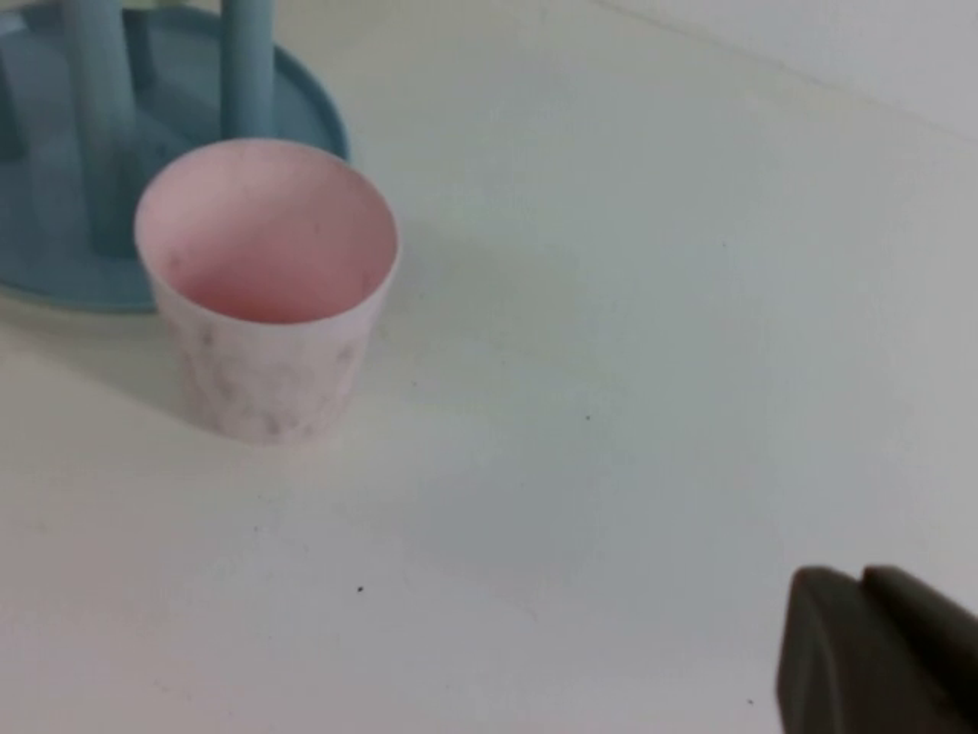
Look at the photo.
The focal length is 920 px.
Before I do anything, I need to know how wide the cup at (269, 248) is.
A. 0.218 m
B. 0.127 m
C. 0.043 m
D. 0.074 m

D

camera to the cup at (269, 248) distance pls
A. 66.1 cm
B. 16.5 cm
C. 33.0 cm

C

